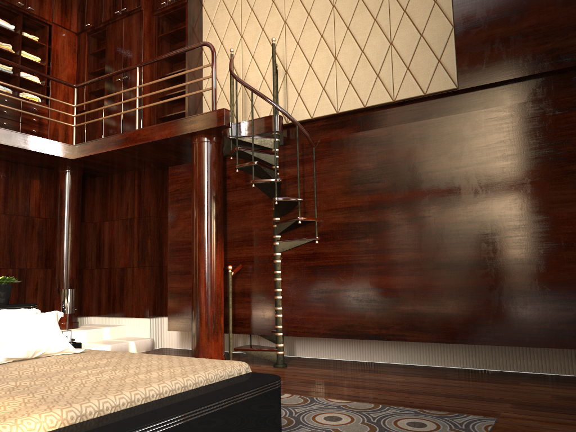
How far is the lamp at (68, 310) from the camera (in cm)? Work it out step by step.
Edge pixels: (69, 288), (70, 343)
True size ≈ 41.0 cm
Size in the image = √((70 - 69)² + (343 - 288)²) = 55 px
Focal length ≈ 500 px
Distance from the camera = focal length × true size / size in the image = 500 × 41.0 / 55 = 372.7 cm
